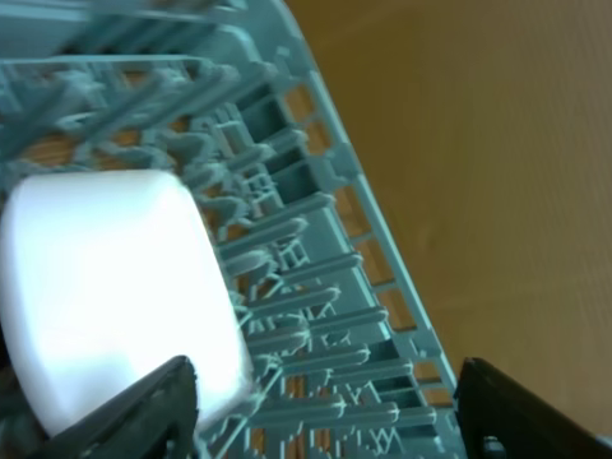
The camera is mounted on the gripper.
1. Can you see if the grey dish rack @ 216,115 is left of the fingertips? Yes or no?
yes
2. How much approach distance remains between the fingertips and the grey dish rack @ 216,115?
27.6 cm
